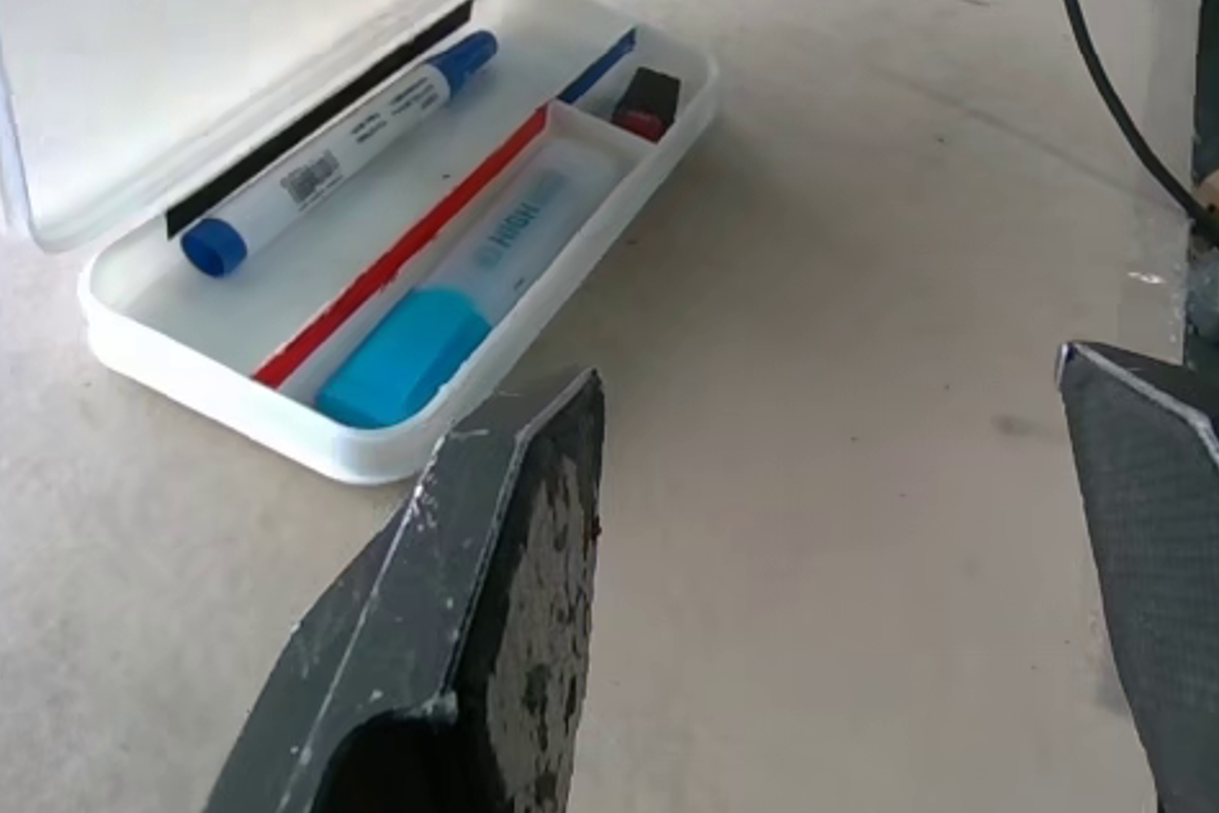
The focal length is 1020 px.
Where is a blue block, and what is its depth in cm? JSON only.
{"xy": [405, 356], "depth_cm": 23.3}
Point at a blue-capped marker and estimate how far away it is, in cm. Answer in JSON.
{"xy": [330, 163], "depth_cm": 26.1}
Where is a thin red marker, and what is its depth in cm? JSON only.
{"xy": [410, 248], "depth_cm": 25.7}
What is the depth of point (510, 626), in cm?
6.7
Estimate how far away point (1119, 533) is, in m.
0.090
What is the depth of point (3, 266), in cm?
22.6
